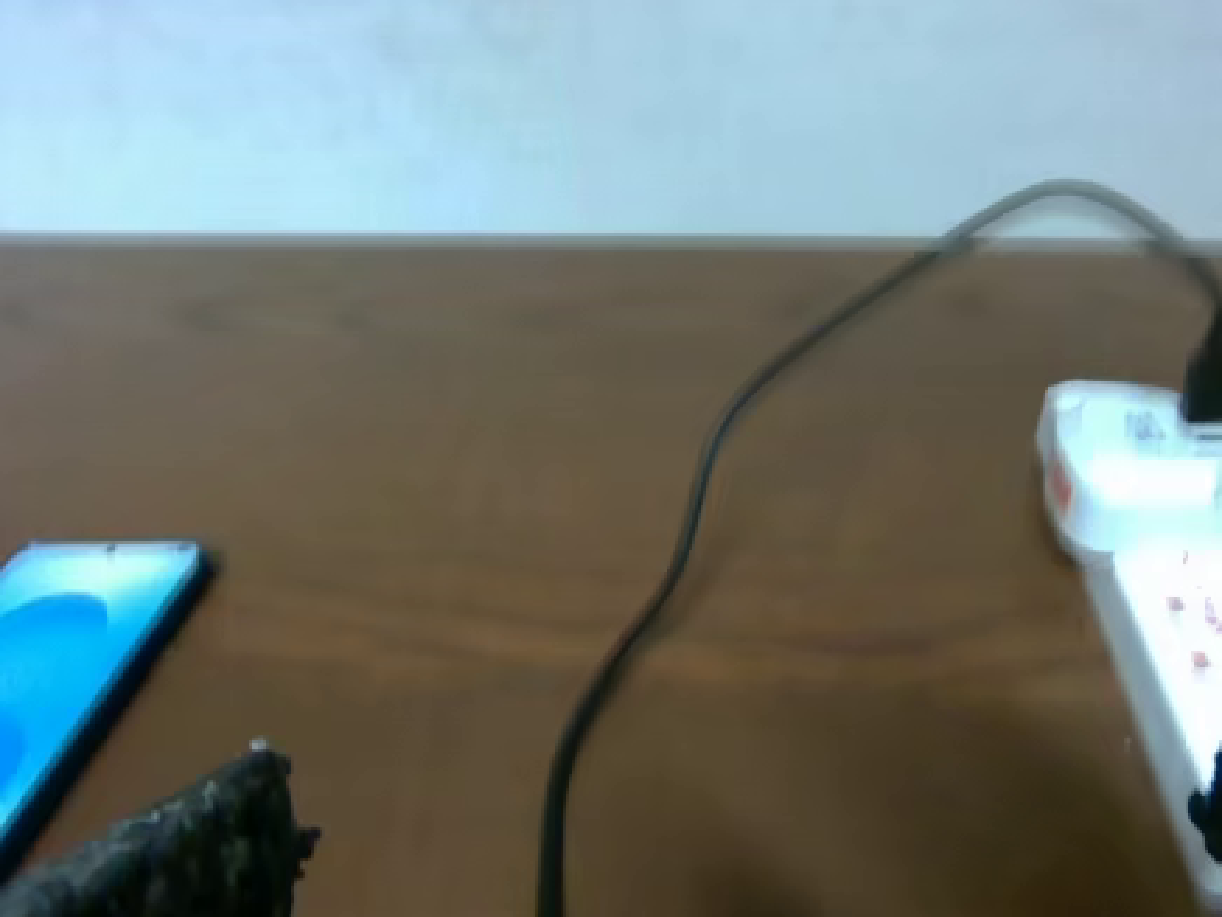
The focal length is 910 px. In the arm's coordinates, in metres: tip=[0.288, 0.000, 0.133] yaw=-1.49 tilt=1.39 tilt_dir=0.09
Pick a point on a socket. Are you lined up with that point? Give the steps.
Socket: pixel (1214, 595)
Going straight down, the gripper lands: below the image
Gap right in the image: about 0.146 m
Gap up in the image: about 0.152 m
Image right, in the arm's axes = (cos(yaw), sin(yaw)) = (cos(-1.49), sin(-1.49)) = (0.081, -0.997)
Image up, in the arm's axes = (-sin(yaw), cos(yaw)) = (0.997, 0.081)
Move = gap right * image right + gap up * image up = 0.146 * (0.081, -0.997) + 0.152 * (0.997, 0.081) = (0.163, -0.133) m
Target = tip + move = (0.288, 0.000) + (0.163, -0.133) = (0.451, -0.133) m
Length of the move = sqrt(0.163^2 + (-0.133)^2) = 0.210 m
Lined up (within 0.02 m)? 0.210 >= 0.02, so no
